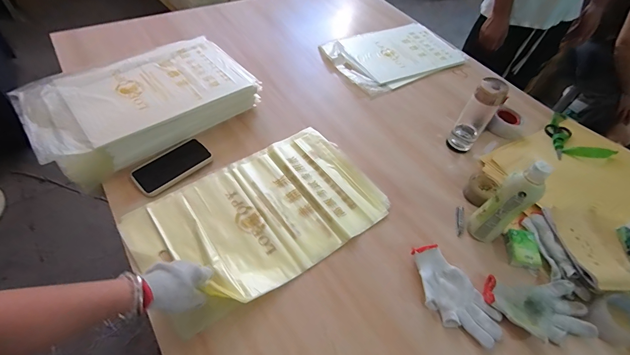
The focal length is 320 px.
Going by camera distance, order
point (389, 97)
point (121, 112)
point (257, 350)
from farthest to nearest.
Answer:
point (389, 97)
point (121, 112)
point (257, 350)

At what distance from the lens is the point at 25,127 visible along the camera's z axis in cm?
64.2

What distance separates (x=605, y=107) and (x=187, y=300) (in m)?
1.88

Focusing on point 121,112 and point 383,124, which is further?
point 383,124

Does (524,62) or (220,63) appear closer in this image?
(220,63)

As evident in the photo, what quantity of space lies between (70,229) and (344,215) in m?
1.31

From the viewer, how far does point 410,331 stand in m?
0.56

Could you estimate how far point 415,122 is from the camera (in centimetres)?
89.7

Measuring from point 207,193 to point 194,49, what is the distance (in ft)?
1.38

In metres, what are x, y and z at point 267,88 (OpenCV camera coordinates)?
(-0.136, -0.255, 0.922)

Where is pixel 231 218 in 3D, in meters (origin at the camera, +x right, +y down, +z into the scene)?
(-0.170, 0.083, 0.655)

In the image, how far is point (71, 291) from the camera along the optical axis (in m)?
0.39

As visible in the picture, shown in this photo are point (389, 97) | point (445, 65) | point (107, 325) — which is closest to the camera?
point (389, 97)

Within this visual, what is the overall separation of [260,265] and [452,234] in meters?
0.41

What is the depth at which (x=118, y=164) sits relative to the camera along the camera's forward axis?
68.6 cm

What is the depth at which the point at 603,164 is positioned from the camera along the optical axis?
78.7 centimetres

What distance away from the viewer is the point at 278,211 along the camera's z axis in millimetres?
675

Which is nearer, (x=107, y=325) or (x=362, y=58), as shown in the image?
(x=362, y=58)

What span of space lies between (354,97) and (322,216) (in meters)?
0.43

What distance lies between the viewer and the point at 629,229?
0.66 meters

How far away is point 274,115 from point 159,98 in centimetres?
28.1

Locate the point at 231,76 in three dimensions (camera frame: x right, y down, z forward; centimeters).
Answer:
(-21.1, -25.6, 81.2)

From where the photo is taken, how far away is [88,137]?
645 mm
